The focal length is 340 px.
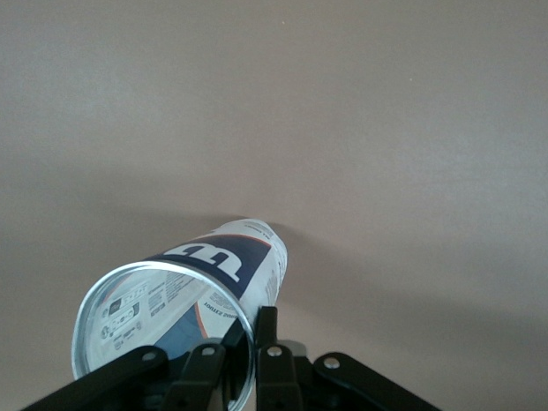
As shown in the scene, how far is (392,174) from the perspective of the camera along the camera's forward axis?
13.32 inches

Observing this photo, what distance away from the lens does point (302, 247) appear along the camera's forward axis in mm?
350

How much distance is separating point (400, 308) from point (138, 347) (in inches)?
11.79

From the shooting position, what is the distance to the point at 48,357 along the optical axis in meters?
0.376

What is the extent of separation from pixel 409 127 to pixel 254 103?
0.505 ft

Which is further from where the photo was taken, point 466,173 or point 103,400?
point 466,173

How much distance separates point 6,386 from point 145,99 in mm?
356

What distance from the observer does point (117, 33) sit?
1.102 feet

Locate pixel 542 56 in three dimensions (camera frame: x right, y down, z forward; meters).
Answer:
(0.254, -0.142, 0.321)

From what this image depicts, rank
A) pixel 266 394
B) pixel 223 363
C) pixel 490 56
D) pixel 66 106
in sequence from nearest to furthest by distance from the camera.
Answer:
pixel 266 394 → pixel 223 363 → pixel 490 56 → pixel 66 106

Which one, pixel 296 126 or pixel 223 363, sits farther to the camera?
pixel 296 126

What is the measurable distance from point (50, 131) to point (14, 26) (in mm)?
106

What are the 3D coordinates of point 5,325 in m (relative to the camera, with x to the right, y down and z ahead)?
(-0.295, 0.132, 0.374)

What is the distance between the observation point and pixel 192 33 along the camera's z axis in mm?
333

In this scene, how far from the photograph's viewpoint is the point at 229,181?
0.346 m

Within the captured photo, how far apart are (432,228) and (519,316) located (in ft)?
0.429

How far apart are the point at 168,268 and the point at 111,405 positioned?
6.1cm

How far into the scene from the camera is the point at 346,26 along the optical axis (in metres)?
0.326

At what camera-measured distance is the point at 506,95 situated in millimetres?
326

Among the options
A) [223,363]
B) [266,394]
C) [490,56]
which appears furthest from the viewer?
[490,56]

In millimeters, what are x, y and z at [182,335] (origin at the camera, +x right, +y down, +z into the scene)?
(-58, 83, 216)

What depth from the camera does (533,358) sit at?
351 mm

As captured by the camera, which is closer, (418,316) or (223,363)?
(223,363)
